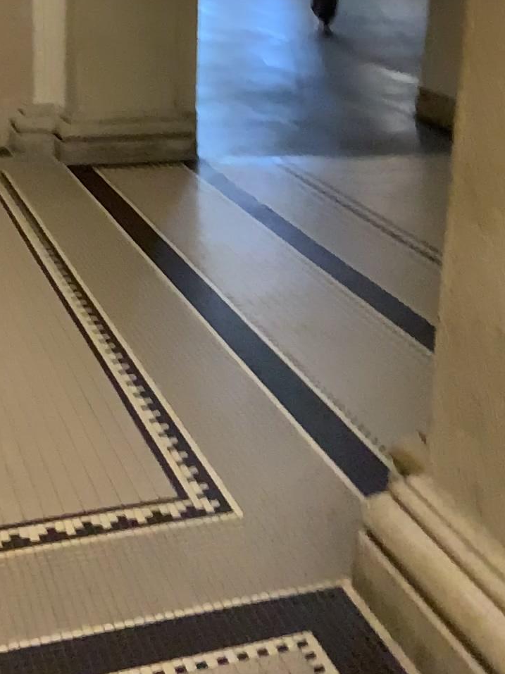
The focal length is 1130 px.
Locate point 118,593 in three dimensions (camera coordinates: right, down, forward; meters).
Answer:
(-0.27, 0.51, 2.34)

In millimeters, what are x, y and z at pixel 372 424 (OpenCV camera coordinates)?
(316, 227, 3033)

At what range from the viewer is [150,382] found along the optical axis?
10.7 feet

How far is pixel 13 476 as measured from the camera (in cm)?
274

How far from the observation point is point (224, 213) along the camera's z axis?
488cm

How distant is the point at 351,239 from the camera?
451 cm

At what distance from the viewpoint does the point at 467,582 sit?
2.03 metres

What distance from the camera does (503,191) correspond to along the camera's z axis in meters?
1.87

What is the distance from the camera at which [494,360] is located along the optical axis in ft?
6.51

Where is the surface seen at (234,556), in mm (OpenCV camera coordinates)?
(-38, 462, 2470)

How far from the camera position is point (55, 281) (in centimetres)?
399

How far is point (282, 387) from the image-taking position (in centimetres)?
326
